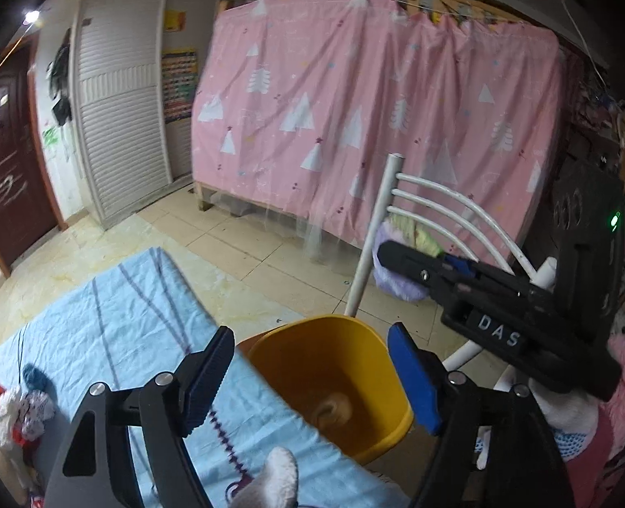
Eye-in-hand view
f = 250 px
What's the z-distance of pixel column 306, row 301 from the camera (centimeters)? 120.9 cm
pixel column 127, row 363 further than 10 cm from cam Yes
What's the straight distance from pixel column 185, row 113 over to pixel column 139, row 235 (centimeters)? 115.8 cm
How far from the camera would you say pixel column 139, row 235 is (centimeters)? 147.5 cm
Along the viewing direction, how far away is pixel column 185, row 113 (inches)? 69.3 in
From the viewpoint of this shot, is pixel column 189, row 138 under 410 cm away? Yes
